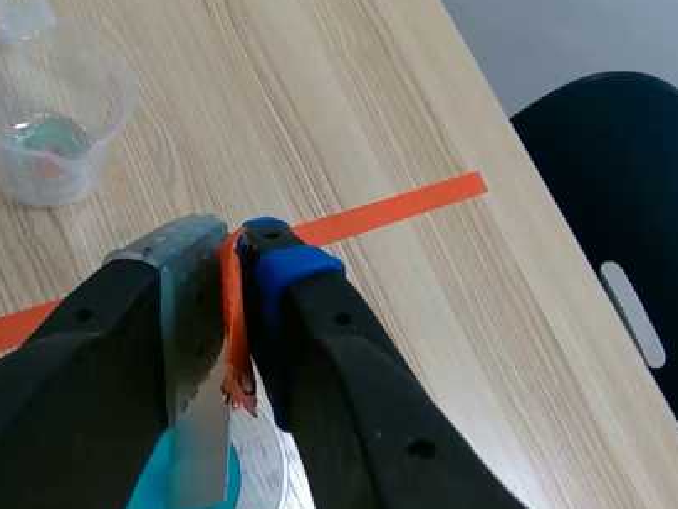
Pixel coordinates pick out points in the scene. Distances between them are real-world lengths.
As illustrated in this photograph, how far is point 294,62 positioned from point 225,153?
11.0cm

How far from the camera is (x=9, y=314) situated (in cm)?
38.1

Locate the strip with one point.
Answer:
(193, 417)

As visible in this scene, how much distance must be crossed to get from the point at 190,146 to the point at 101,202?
78mm

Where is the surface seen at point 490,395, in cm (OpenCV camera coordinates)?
(11.0, 10.2, 48.9)

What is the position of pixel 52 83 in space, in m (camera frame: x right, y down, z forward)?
(-0.202, -0.121, 0.447)

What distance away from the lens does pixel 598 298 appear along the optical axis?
22.11 inches

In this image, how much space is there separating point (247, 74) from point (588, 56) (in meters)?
0.761

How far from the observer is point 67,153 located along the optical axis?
42.7cm

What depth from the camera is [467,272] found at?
521mm

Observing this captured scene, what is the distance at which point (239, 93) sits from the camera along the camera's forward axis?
19.83 inches

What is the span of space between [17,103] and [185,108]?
11.6cm

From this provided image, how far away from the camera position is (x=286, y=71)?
0.528m

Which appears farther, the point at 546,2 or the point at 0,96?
the point at 546,2

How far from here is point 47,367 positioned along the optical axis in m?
0.075

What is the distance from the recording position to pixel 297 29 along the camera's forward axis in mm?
549

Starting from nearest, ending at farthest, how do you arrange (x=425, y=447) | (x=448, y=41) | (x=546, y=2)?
(x=425, y=447)
(x=448, y=41)
(x=546, y=2)

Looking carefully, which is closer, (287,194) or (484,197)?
(287,194)
